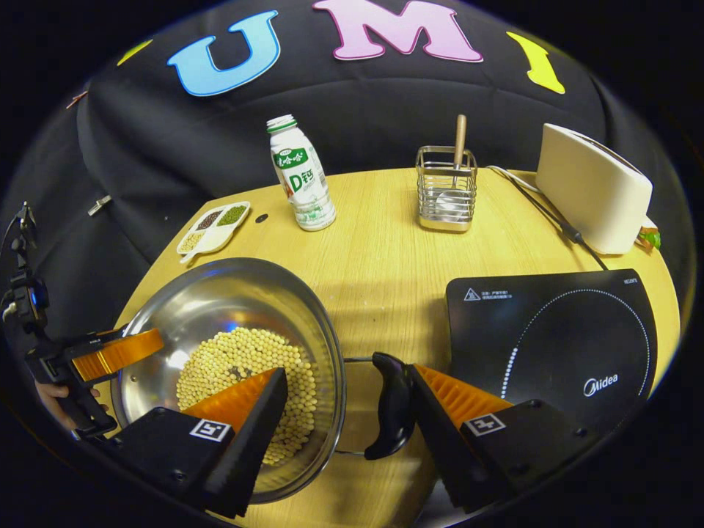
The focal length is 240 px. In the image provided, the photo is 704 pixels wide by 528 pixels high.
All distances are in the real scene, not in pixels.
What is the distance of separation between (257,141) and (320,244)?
17.74 inches

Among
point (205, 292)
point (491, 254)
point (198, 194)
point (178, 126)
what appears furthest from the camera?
point (198, 194)

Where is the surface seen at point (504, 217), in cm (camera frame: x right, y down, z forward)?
(24.2, -8.5, 31.0)

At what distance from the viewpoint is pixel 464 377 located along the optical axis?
13.0 centimetres

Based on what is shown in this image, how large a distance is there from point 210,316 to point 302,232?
21.0 centimetres

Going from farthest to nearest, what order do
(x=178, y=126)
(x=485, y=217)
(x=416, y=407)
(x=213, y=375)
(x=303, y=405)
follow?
(x=178, y=126), (x=485, y=217), (x=213, y=375), (x=303, y=405), (x=416, y=407)

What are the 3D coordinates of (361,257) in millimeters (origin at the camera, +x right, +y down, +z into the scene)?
(12, -10, 307)

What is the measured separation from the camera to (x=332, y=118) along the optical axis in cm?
49.9

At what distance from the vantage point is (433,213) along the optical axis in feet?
0.98

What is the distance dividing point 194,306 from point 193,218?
484mm

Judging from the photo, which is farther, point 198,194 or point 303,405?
point 198,194

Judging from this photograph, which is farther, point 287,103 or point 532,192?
point 287,103

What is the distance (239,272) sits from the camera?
0.22 meters

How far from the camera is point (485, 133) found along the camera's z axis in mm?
476

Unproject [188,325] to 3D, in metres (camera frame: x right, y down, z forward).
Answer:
(-0.192, 0.081, 0.219)

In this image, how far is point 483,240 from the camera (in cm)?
28.4

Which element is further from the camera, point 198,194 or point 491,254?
point 198,194

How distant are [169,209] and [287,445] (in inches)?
32.26

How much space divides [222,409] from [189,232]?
517 mm

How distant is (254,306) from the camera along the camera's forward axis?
0.22 m

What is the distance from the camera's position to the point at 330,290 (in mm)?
275

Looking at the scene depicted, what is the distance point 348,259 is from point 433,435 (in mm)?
255

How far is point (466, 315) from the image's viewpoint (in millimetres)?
164
